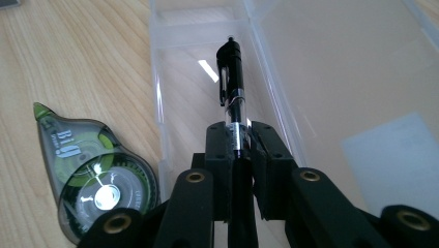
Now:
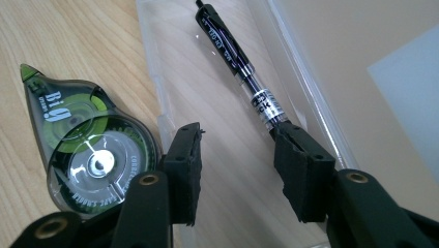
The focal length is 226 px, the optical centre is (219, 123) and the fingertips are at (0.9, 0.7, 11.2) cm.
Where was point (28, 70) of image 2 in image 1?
[41, 108]
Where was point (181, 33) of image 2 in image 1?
[186, 79]
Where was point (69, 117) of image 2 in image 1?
[79, 154]
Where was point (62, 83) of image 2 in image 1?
[73, 121]
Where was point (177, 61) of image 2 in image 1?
[181, 106]
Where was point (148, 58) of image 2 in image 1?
[156, 100]
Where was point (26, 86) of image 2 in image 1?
[39, 123]
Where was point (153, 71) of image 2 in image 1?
[160, 115]
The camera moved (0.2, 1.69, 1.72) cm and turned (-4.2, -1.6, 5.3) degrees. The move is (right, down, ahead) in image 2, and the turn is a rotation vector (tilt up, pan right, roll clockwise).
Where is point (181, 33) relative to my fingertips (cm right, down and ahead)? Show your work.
In image 1: (186, 79)
Lens distortion: small
Corrected for the turn = (186, 79) rotated by (4.2, 1.6, -5.3) degrees = (187, 65)
Disparity in y = 65 − 33 = 32 px
Pixels from centre = 65 − 123 = -58 px
Depth = (focal length × move down − pixels from centre × move ahead) ÷ disparity = (226 × 1.69 − (-58) × 1.72) ÷ 32 = (381.94 − (-99.76)) ÷ 32 = 481.7 ÷ 32 = 15.1 cm
Right of the camera = (x − centre x) × depth ÷ focal length = (181 − 219) × 15.1 ÷ 226 = -2.5 cm
Down from the camera = (y − centre y) × depth ÷ focal length = (33 − 123) × 15.1 ÷ 226 = -6.0 cm
Offset = (right, down, depth) − fingertips = (-2.5, -6.0, 15.1) − (0.9, 0.7, 11.2) = (-3.4, -6.7, 3.9) cm
Would closing now pinch that exact spot? no
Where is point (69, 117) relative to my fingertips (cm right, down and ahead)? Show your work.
In image 1: (79, 154)
Lens distortion: small
Corrected for the turn = (79, 154) rotated by (4.2, 1.6, -5.3) degrees = (91, 149)
Disparity in y = 149 − 117 = 32 px
Pixels from centre = 149 − 123 = 26 px
Depth = (focal length × move down − pixels from centre × move ahead) ÷ disparity = (226 × 1.69 − 26 × 1.72) ÷ 32 = (381.94 − 44.72) ÷ 32 = 337.22 ÷ 32 = 10.5 cm
Right of the camera = (x − centre x) × depth ÷ focal length = (69 − 219) × 10.5 ÷ 226 = -7.0 cm
Down from the camera = (y − centre y) × depth ÷ focal length = (117 − 123) × 10.5 ÷ 226 = -0.3 cm
Offset = (right, down, depth) − fingertips = (-7.0, -0.3, 10.5) − (0.9, 0.7, 11.2) = (-7.9, -1.0, -0.7) cm
Would closing now pinch that exact spot? no
